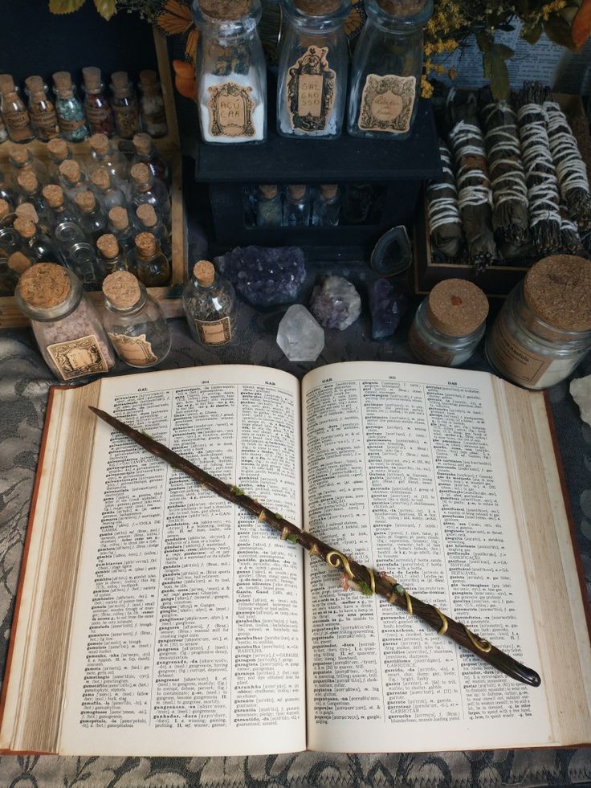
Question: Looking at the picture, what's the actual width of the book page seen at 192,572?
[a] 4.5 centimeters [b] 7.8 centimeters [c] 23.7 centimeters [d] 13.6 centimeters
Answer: d

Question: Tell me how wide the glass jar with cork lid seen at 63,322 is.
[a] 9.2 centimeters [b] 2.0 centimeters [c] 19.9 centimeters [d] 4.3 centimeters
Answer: d

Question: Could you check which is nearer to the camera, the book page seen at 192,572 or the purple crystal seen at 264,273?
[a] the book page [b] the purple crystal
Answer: a

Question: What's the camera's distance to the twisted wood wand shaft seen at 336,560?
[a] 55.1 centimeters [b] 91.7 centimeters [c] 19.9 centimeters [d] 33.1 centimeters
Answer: a

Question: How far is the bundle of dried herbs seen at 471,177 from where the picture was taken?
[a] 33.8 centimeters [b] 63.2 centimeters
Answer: b

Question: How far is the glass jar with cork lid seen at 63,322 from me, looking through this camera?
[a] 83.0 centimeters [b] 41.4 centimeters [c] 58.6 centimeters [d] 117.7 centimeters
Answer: c

